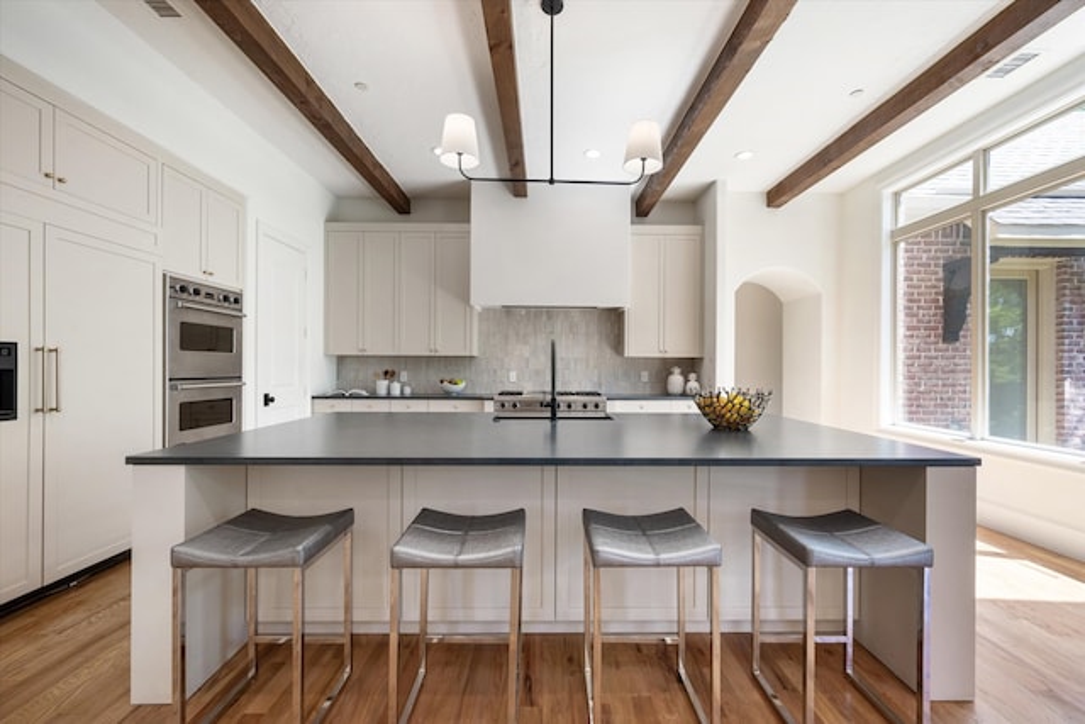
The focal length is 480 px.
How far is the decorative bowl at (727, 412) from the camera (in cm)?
209.4
